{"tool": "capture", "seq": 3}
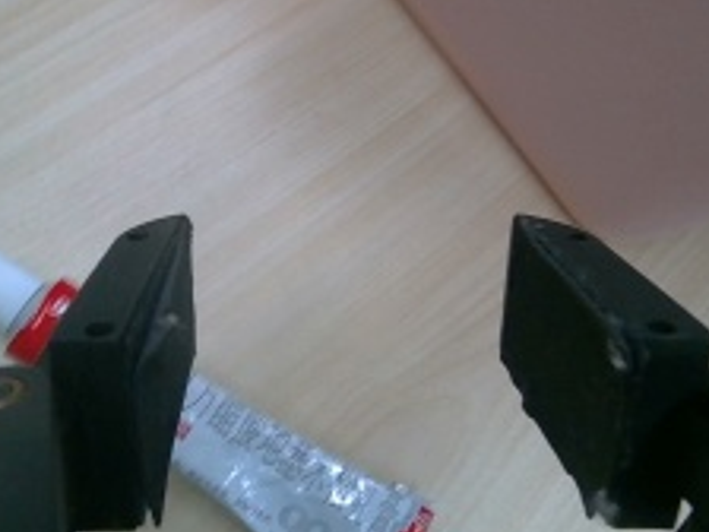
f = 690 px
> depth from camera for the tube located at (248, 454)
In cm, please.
around 16.2cm
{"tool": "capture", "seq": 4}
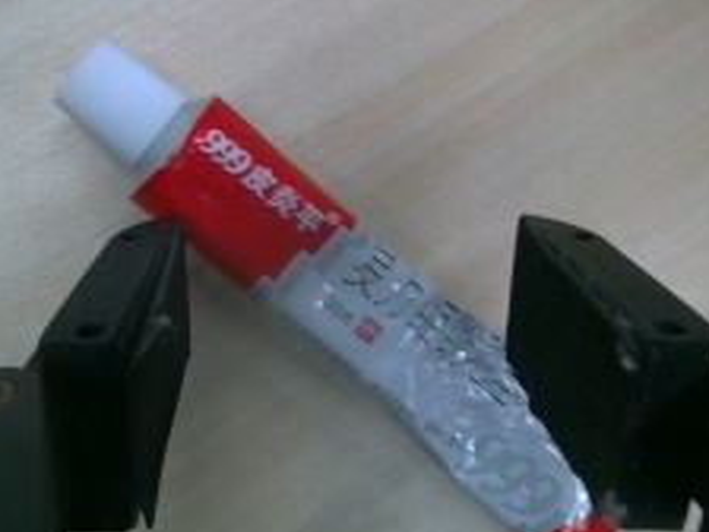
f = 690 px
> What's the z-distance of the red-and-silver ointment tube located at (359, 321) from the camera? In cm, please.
around 11.4cm
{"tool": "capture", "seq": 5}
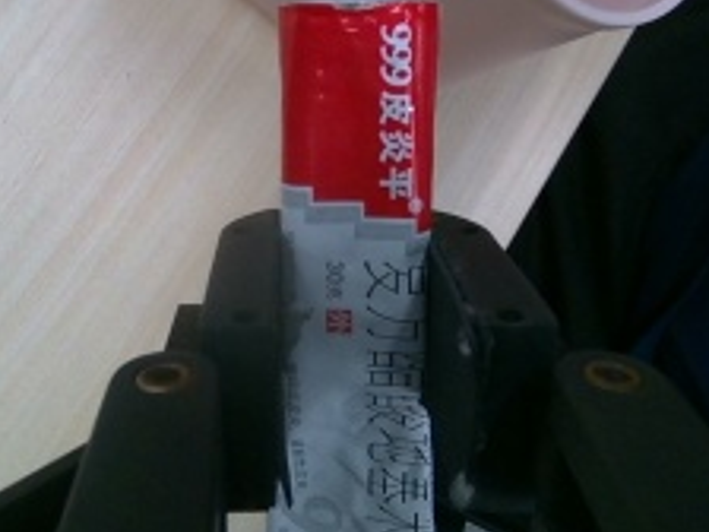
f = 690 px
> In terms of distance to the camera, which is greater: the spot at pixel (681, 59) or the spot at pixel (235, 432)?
the spot at pixel (681, 59)
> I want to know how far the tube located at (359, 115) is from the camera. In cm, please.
around 9.0cm
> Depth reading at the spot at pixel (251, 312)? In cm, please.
around 7.8cm
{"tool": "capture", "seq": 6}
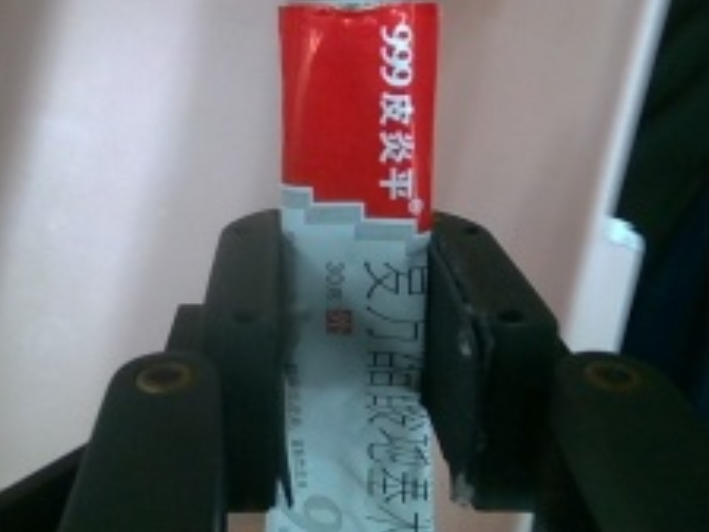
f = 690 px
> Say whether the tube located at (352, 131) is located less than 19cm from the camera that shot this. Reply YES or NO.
YES
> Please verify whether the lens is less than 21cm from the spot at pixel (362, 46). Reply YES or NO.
YES
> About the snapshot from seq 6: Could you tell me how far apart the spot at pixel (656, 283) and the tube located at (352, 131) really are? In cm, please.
around 30.2cm
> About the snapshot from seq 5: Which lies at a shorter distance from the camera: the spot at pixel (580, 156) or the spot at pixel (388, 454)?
the spot at pixel (388, 454)
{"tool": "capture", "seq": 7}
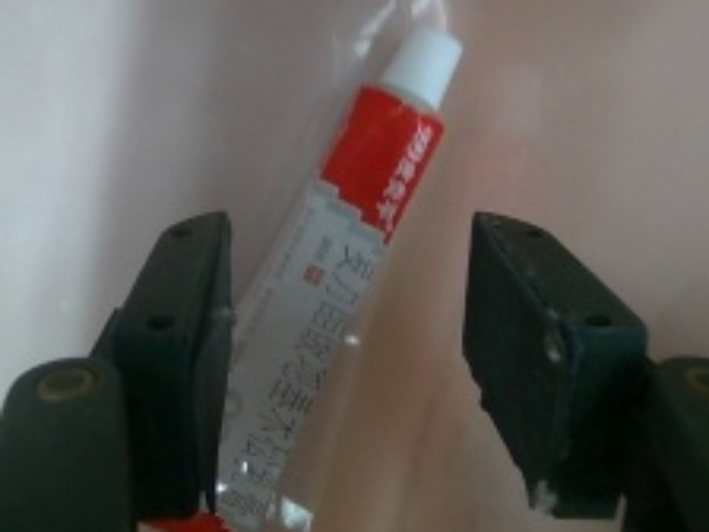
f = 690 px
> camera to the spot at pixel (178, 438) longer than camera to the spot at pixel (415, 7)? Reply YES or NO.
NO
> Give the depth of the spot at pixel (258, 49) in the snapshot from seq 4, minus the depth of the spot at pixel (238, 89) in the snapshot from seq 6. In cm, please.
-11.3cm
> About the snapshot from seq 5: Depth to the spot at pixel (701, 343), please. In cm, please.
around 37.6cm
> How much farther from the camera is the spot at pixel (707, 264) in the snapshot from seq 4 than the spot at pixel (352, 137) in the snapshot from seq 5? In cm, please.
6.0cm
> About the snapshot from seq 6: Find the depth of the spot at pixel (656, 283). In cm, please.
around 35.5cm
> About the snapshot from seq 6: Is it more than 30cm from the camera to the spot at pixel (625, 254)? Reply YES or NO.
NO
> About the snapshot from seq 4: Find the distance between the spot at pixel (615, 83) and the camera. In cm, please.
around 14.0cm
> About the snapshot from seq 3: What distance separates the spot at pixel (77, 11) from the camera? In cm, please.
around 18.3cm
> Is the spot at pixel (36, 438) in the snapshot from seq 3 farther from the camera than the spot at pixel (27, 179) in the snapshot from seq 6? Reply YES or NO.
NO
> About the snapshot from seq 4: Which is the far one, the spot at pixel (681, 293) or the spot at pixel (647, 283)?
the spot at pixel (681, 293)
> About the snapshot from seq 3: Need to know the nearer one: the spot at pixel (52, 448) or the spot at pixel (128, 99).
the spot at pixel (52, 448)
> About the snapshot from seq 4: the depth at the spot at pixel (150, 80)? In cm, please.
around 10.8cm
